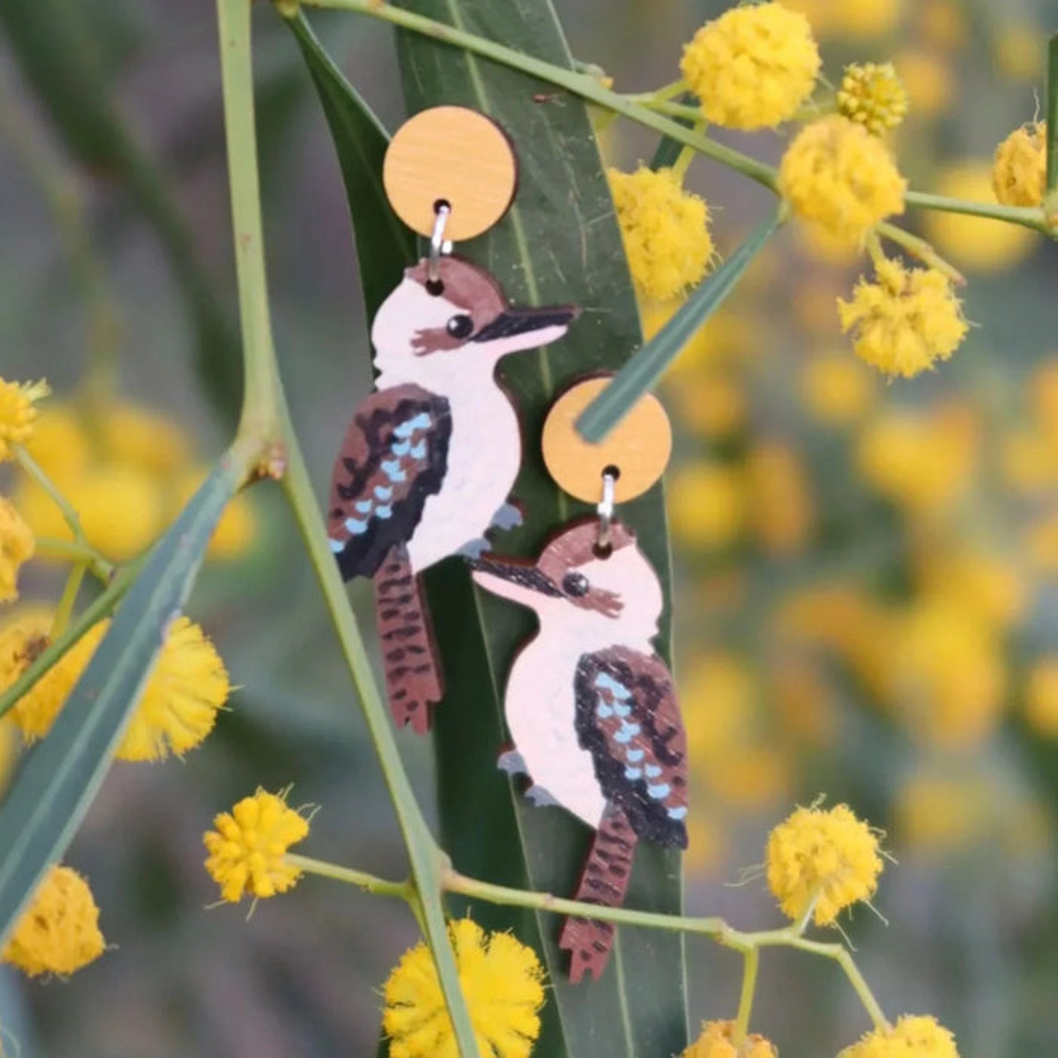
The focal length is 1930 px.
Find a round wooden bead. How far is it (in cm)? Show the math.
Position in the image: (451, 171)
Opposite edges: (386, 153), (514, 189)
Size in pixels = sqrt((514 - 386)^2 + (189 - 153)^2) = 133 px
True size ≈ 1.2 cm
Distance from the camera = focal length * true size / size in pixels = 1930 * 1.2 / 133 = 17.4 cm
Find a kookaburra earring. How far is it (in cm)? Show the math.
Position in the image: (433, 398)
Opposite edges: (396, 720), (469, 112)
Size in pixels = sqrt((469 - 396)^2 + (720 - 112)^2) = 612 px
True size ≈ 5.5 cm
Distance from the camera = focal length * true size / size in pixels = 1930 * 5.5 / 612 = 17.3 cm
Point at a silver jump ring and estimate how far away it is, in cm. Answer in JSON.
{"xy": [606, 510], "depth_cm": 17.7}
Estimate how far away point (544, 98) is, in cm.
17.6
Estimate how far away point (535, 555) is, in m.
0.180
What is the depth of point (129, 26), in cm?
24.0
